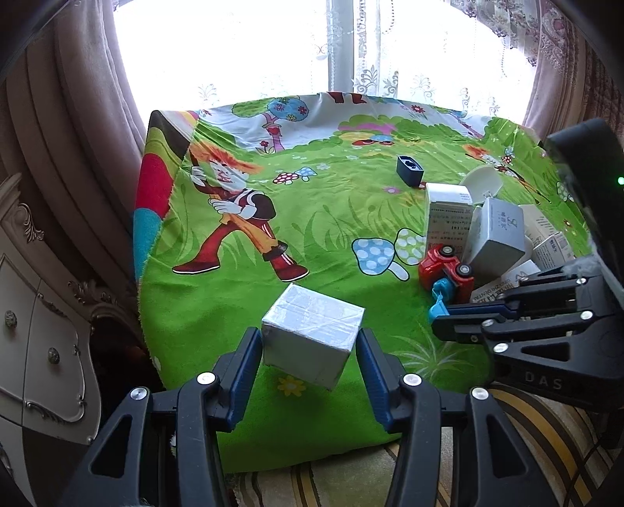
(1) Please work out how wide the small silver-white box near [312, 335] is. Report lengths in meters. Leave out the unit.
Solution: 0.044
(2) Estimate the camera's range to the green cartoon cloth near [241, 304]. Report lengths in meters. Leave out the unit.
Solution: 0.170
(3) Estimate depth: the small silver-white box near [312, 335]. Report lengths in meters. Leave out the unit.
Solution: 0.106
